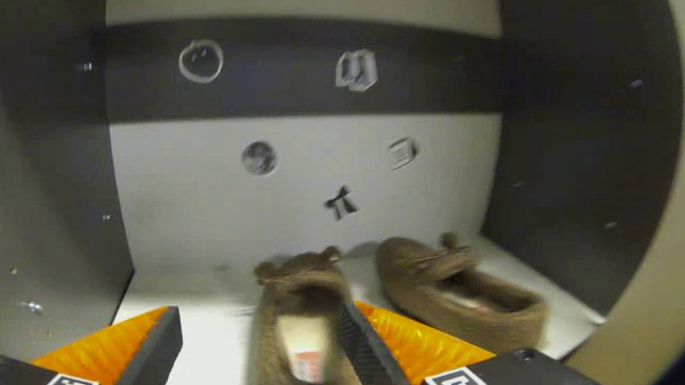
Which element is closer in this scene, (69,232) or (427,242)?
(69,232)

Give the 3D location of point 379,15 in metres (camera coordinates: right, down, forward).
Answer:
(0.052, -0.215, 0.321)

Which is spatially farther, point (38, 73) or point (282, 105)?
point (282, 105)

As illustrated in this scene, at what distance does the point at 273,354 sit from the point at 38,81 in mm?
263

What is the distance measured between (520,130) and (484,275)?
225 millimetres

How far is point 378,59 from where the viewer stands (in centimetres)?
34.0

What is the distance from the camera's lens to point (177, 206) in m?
0.336

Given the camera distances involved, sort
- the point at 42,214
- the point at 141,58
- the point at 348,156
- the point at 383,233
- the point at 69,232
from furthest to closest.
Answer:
the point at 383,233, the point at 348,156, the point at 141,58, the point at 69,232, the point at 42,214

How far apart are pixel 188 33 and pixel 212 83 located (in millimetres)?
65

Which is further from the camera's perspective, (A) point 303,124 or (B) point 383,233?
(B) point 383,233

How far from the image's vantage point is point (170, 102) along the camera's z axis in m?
0.291

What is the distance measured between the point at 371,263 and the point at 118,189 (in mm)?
326

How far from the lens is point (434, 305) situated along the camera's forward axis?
0.916 ft

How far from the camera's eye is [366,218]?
0.416 meters

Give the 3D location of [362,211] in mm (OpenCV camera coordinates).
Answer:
(25, 26, 409)

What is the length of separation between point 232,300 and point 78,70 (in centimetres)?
30.1

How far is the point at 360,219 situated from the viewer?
0.414 meters

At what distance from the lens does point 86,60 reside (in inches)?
7.87

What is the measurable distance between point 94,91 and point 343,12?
0.883ft

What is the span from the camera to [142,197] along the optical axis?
31.7cm

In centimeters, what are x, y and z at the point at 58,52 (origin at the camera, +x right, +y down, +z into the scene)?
(-19.1, -10.8, 14.9)

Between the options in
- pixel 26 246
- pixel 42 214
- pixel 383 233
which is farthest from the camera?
pixel 383 233

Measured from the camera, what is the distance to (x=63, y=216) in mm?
176
